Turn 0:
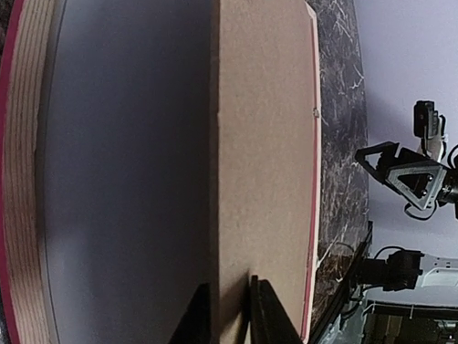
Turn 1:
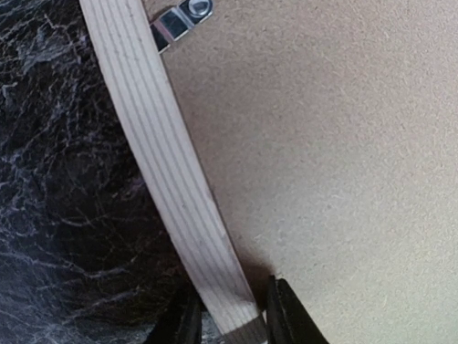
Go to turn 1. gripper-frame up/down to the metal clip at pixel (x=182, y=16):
8.2 cm up
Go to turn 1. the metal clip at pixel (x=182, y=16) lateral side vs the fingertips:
left
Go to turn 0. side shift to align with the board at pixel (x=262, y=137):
1.0 cm right
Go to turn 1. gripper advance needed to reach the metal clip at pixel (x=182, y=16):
2.8 cm
